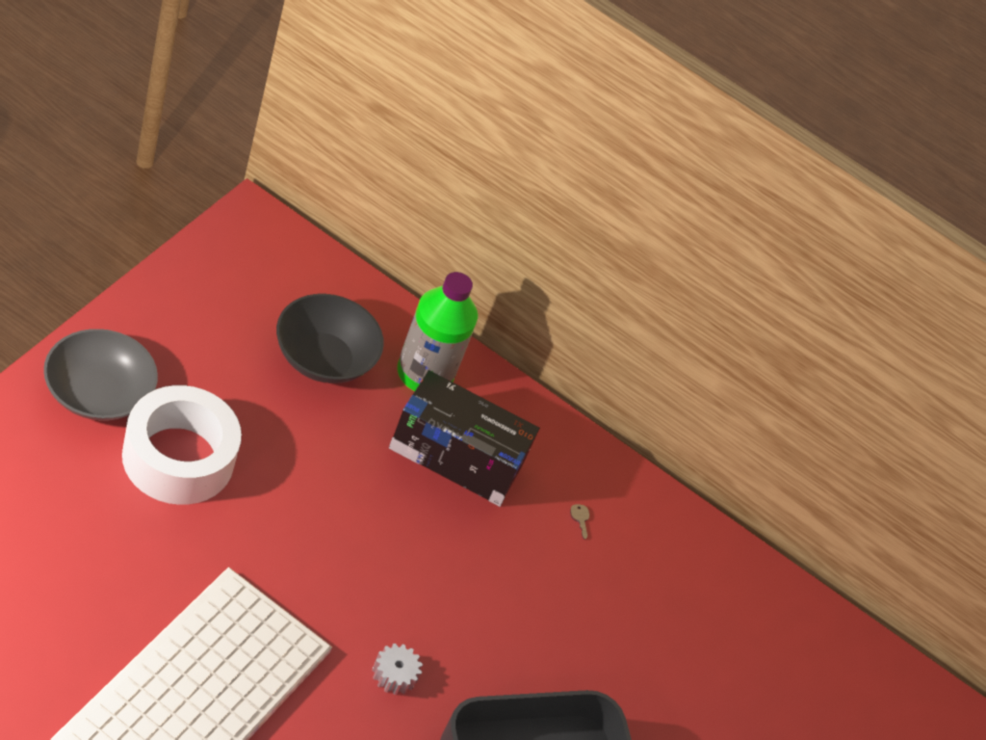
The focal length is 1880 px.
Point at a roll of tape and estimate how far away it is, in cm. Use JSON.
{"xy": [174, 473], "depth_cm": 185.2}
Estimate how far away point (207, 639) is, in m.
1.784
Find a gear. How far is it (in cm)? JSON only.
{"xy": [397, 669], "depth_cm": 181.4}
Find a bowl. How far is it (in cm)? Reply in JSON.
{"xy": [329, 337], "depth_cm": 206.6}
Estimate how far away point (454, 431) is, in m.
1.945
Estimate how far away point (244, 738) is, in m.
1.735
